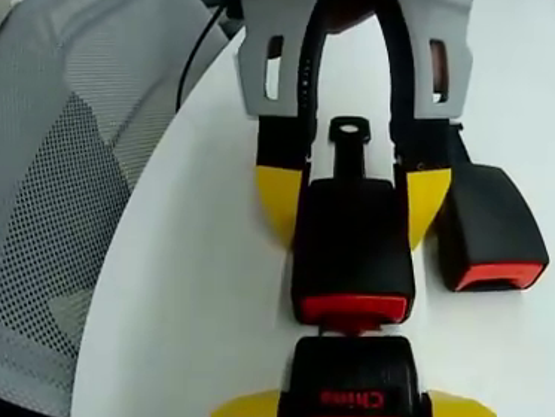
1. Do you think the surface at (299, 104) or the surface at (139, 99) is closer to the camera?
surface at (299, 104)
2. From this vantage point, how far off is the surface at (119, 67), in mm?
297
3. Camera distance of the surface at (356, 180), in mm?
150
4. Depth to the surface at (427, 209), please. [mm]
133
